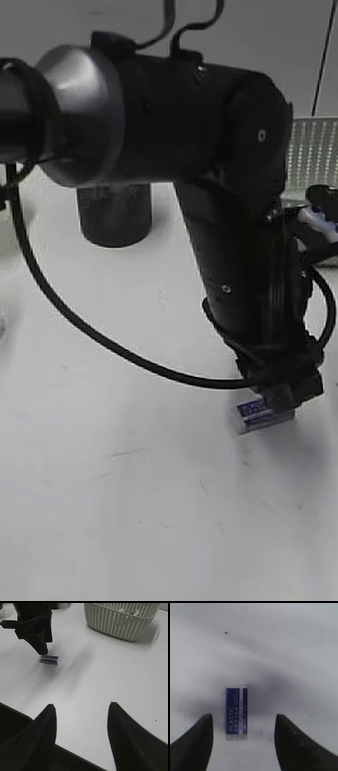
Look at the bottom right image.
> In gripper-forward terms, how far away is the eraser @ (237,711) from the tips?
Around 0.035m.
